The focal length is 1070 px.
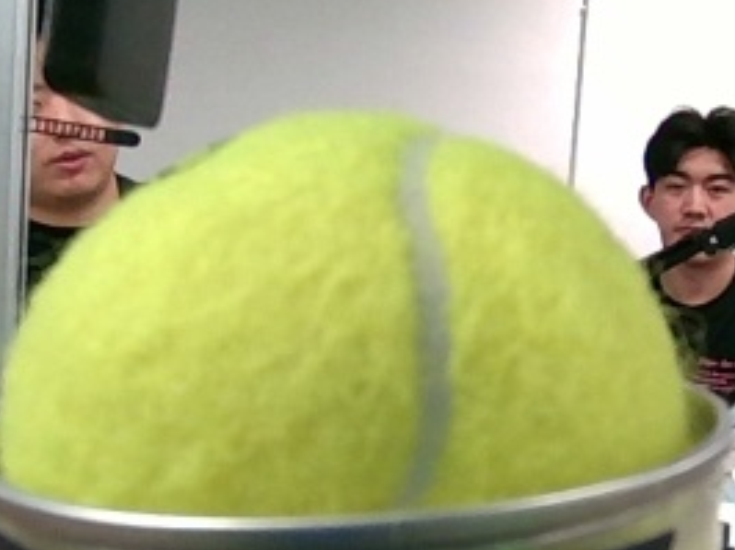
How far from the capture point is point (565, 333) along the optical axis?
3.44 inches

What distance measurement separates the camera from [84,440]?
0.085m

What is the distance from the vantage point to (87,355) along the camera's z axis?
0.088m

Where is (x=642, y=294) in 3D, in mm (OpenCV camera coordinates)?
(25, 2, 97)

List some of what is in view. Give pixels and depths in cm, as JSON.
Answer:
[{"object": "ball", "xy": [346, 327], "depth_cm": 8.2}]

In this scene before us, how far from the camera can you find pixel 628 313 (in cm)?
9.4

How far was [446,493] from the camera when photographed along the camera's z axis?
8.0cm

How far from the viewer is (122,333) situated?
0.087 meters

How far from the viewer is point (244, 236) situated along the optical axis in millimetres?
87

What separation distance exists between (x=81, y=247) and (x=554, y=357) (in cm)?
4.2

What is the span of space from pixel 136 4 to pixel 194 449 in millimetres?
125

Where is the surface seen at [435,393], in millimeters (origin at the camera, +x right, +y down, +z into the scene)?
(5, 9, 82)

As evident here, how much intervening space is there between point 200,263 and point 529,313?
27 mm

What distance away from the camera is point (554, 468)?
83 mm

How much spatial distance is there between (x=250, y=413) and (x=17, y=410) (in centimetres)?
2.3
